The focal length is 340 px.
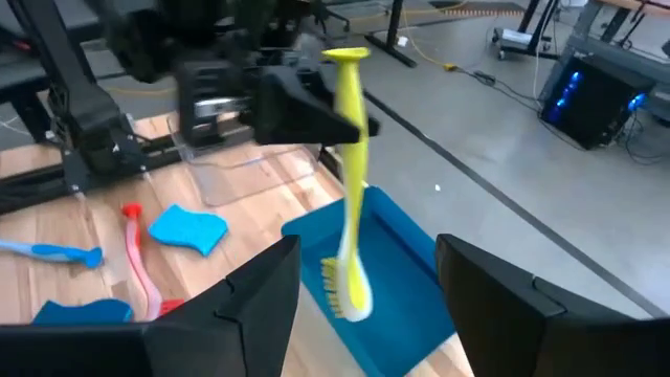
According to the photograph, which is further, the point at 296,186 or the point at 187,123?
the point at 296,186

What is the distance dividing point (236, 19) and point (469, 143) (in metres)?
2.275

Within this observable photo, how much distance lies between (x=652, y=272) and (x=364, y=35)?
299.3 cm

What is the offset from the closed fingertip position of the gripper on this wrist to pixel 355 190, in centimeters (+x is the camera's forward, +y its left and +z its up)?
(16.4, 0.0, 1.7)

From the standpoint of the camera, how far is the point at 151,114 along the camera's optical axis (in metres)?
2.132

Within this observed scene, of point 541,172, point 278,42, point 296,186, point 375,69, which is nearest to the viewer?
point 278,42

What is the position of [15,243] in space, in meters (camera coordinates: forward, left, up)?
(0.494, 0.481, -0.081)

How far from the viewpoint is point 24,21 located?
0.422 metres

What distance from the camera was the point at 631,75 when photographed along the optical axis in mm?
2161

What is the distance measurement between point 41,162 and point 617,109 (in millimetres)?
2855

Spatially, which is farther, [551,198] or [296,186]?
[551,198]

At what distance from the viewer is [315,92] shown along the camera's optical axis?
0.273 m

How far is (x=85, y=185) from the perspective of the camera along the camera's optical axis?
0.583 meters

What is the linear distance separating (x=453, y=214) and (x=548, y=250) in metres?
0.491

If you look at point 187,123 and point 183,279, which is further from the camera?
point 183,279

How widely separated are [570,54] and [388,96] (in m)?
1.365

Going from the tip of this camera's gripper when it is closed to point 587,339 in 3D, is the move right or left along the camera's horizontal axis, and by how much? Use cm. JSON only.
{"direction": "right", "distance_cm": 2.6}

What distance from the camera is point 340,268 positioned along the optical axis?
12.83 inches

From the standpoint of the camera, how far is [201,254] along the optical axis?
525 millimetres

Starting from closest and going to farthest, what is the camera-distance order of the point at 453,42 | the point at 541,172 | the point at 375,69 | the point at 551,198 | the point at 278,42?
the point at 278,42 → the point at 551,198 → the point at 541,172 → the point at 375,69 → the point at 453,42

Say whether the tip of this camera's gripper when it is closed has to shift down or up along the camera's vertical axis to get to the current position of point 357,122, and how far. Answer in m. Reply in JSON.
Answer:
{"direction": "up", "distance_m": 0.067}

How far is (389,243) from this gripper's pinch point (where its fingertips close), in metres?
0.481

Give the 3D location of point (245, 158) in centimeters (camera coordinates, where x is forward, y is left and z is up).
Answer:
(69.6, 19.8, 6.1)

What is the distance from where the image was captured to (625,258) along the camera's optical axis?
1.724 m

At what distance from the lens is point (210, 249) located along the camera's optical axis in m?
0.529

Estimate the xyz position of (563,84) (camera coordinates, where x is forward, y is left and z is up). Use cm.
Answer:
(244.9, -161.6, 75.7)

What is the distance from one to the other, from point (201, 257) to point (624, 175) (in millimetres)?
2695
